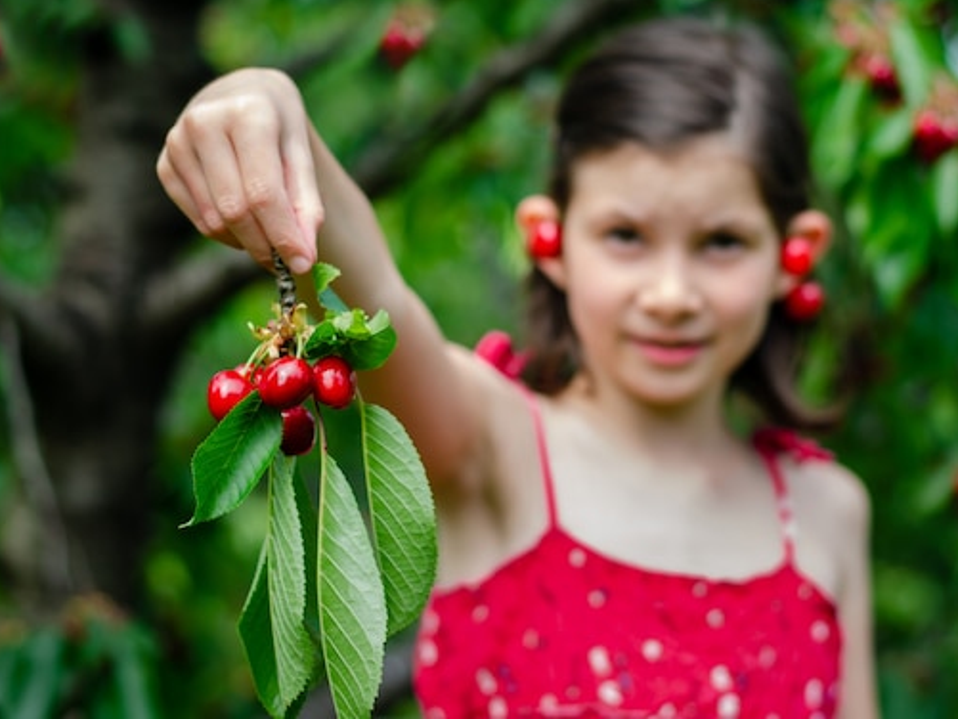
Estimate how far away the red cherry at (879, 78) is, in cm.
212.5
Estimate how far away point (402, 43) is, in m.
2.600
